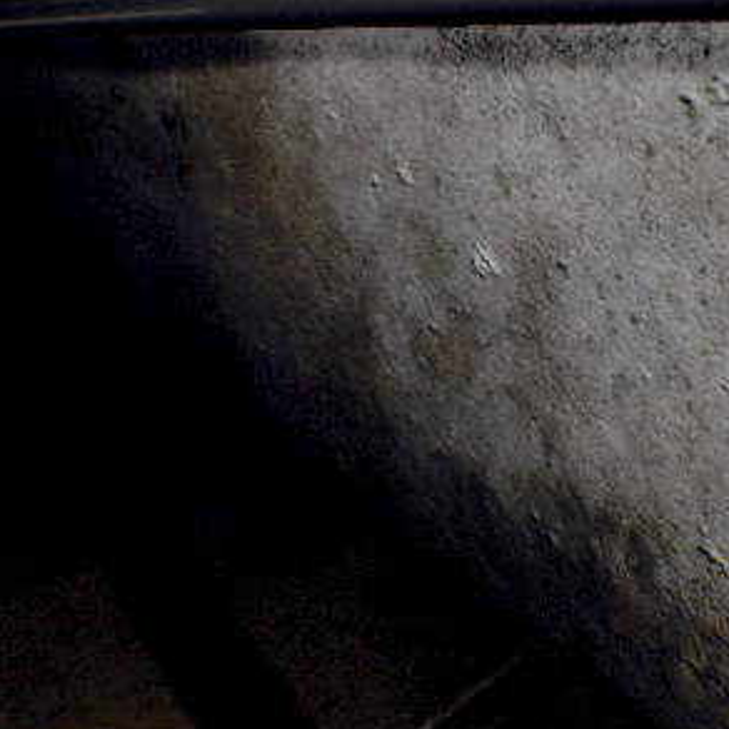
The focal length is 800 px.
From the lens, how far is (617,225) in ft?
2.99

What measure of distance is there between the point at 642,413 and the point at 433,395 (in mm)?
494

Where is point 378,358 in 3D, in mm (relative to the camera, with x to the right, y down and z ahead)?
(36, -18, 1549)

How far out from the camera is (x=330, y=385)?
1.76 m

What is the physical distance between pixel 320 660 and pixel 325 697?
3.1 inches

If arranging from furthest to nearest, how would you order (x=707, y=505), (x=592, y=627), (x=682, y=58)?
(x=592, y=627), (x=707, y=505), (x=682, y=58)

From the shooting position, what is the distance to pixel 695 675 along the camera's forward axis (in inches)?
43.4

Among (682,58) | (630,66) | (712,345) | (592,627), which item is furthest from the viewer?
(592,627)

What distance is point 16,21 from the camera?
6.35 feet

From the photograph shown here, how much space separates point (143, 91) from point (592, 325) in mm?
1454

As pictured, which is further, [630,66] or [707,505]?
[707,505]

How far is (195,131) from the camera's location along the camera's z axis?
6.10ft

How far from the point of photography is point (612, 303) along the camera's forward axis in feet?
3.18

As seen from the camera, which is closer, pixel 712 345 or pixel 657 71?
pixel 657 71

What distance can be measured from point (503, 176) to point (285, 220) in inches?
27.0

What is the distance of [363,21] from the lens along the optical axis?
103 cm

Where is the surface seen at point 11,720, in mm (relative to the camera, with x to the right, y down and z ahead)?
(-537, 547, 1514)

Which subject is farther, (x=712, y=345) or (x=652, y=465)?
(x=652, y=465)

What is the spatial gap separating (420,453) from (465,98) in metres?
0.72

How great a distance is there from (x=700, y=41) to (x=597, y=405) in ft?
1.71

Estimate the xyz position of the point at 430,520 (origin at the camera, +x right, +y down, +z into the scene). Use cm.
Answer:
(14, 29, 161)

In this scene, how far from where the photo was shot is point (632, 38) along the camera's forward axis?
780 millimetres

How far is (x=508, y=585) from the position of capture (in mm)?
1463
